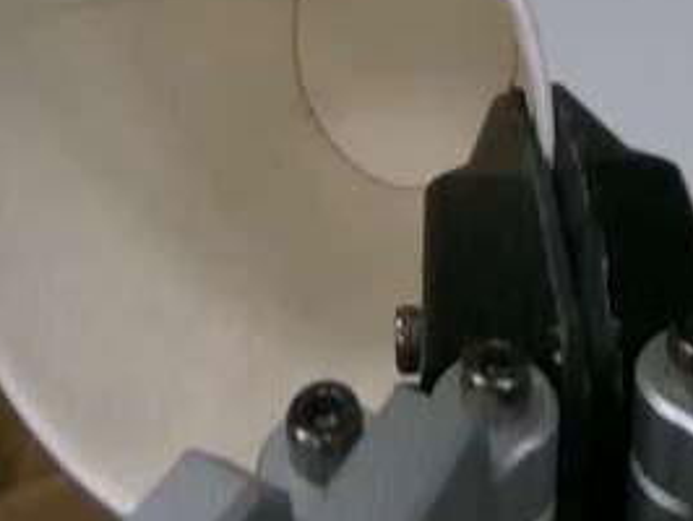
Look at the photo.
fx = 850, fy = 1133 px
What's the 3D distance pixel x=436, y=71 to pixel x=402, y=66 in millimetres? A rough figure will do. approx 8 mm
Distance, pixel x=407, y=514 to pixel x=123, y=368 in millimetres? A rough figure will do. Looks like 118 mm.
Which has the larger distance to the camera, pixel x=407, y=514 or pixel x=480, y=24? Pixel x=480, y=24.
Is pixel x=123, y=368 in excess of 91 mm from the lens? yes
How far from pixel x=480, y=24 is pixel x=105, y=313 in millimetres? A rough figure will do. Approximately 89 mm.
